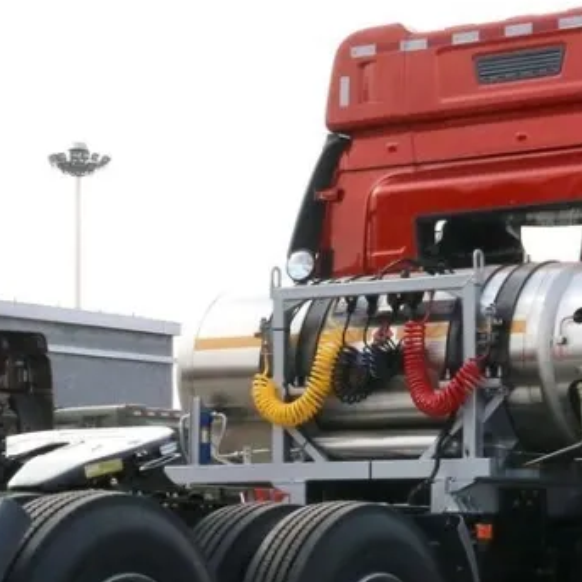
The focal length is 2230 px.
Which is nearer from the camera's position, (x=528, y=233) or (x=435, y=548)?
(x=435, y=548)

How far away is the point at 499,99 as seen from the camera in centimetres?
1188

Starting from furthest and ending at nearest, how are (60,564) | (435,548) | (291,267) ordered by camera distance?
(291,267) → (435,548) → (60,564)

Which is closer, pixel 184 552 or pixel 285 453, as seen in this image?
pixel 184 552

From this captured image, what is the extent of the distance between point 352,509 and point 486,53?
399cm

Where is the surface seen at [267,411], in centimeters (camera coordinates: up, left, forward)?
(-57, 11, 1064)

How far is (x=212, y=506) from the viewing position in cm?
979

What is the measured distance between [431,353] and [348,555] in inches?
70.8

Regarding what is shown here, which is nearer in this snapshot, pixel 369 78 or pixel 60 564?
pixel 60 564

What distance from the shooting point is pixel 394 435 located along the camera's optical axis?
10.4 metres

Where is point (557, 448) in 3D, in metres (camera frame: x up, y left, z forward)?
(-0.73, -1.24, 10.33)

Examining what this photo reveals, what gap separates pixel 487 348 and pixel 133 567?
9.49ft

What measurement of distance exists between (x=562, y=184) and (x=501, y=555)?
196 cm

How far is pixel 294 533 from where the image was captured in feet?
28.2

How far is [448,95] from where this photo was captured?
12052 mm

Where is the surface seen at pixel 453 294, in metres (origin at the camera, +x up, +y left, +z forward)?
(-0.02, -0.75, 10.25)

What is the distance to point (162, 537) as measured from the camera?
25.7 feet

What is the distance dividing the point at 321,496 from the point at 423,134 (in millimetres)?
2400

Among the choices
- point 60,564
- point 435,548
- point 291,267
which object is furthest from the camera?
point 291,267

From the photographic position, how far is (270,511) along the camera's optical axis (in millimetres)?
8834

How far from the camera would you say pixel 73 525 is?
746 cm

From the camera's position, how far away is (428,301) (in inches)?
411

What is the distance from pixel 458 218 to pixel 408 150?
509 millimetres
